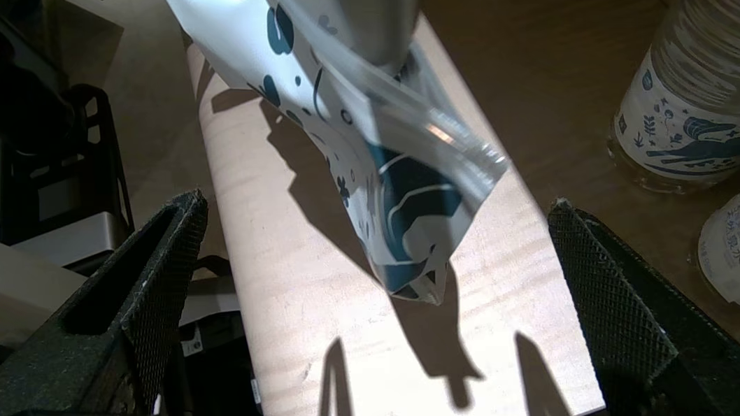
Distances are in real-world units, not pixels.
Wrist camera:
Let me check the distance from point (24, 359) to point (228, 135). approx. 12.6 in
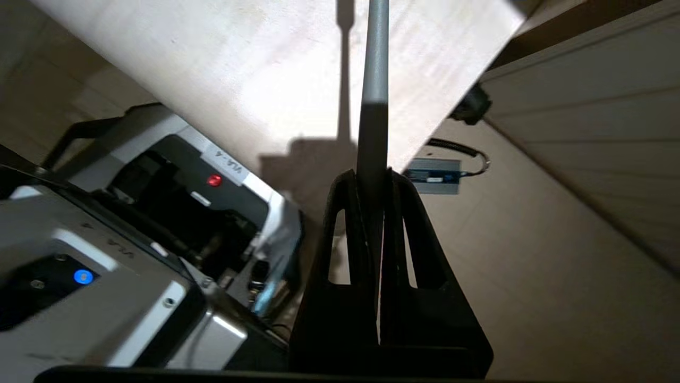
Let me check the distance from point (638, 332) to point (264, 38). approx. 66.3 in
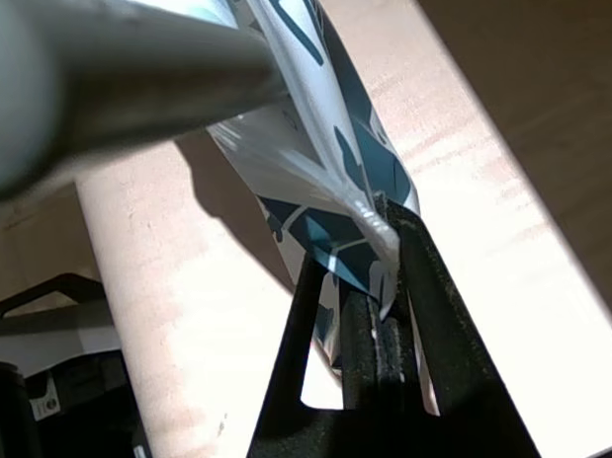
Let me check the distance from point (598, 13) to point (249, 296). approx. 8.9 in
